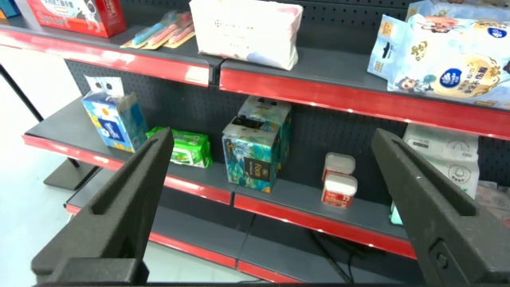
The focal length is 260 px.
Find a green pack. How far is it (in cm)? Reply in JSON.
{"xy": [192, 146], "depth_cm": 75.2}
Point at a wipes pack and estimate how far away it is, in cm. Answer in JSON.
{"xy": [440, 57], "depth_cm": 37.7}
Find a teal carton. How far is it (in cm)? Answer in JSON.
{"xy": [112, 107], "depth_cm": 72.6}
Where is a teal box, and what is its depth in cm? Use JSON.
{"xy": [250, 143], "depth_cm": 63.7}
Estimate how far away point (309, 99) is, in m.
0.464
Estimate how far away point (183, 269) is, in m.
0.979
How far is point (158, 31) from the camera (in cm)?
58.3
